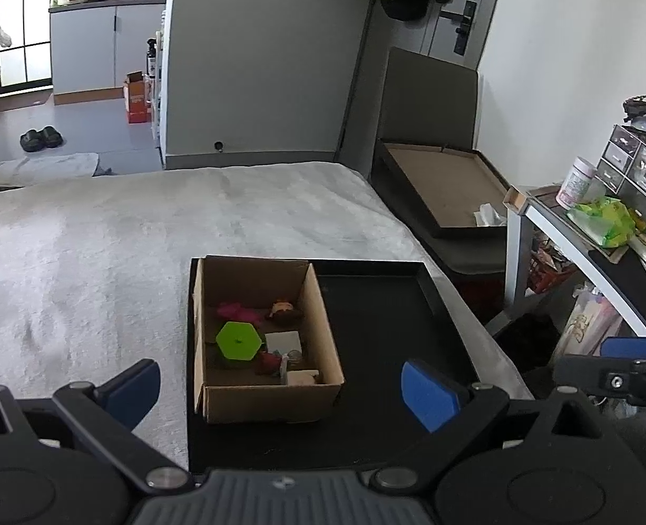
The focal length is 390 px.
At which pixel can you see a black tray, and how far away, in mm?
[398, 319], 591 mm

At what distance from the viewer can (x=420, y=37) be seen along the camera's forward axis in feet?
4.160

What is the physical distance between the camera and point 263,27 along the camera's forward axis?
55.42 inches

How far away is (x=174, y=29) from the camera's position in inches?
49.88

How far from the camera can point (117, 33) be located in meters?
1.966

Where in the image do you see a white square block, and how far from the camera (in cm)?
[284,341], 47.9 cm

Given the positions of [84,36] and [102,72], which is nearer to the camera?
[84,36]

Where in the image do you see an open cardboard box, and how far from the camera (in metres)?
[271, 400], 0.367 metres

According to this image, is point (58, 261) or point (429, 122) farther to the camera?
point (429, 122)

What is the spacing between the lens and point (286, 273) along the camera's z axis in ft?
1.661

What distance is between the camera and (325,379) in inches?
16.81

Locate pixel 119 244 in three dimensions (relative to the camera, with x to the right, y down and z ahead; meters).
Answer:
(-0.340, -0.031, 0.596)

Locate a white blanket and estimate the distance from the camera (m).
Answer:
(50, 276), 0.498 m

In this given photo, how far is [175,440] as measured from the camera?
371 mm

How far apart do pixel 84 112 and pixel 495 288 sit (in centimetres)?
243.4

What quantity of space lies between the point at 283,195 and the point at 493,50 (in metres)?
0.815

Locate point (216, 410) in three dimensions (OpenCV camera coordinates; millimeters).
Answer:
(-104, 149, 362)

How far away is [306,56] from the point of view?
5.150 feet

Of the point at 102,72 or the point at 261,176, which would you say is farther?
the point at 102,72

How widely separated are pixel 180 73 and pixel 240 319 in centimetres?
134.4

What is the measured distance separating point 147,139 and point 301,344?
1.783m
